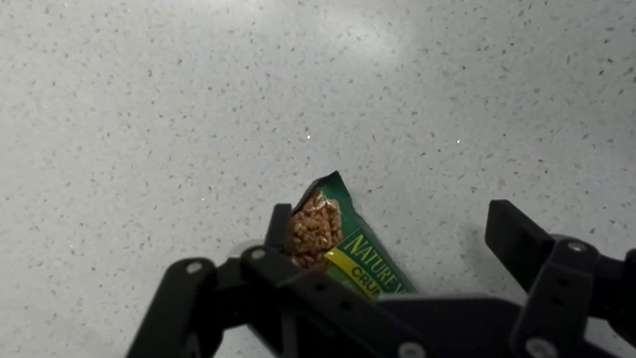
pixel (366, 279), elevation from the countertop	0.021 m
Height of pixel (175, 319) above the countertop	0.131 m
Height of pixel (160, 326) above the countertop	0.134 m
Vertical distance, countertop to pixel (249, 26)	0.000 m
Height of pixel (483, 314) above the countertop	0.119 m
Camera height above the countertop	0.210 m
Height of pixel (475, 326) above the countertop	0.124 m
